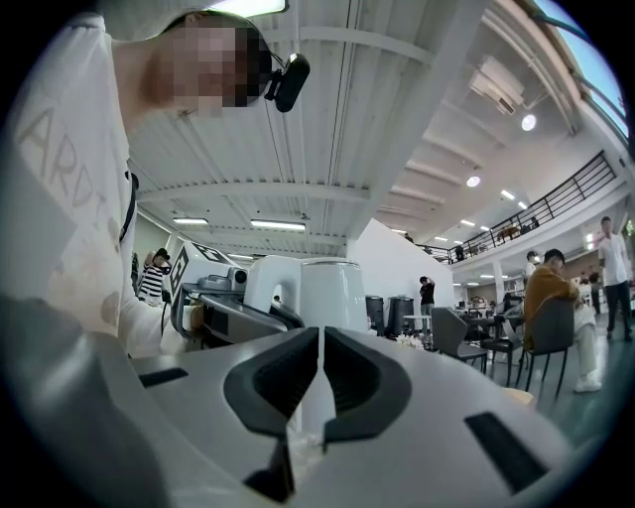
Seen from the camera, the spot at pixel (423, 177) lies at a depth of 5.0 m.
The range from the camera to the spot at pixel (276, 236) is 4.1 m.
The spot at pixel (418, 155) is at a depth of 4.2 m.
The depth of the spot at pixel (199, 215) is 3.4 m.
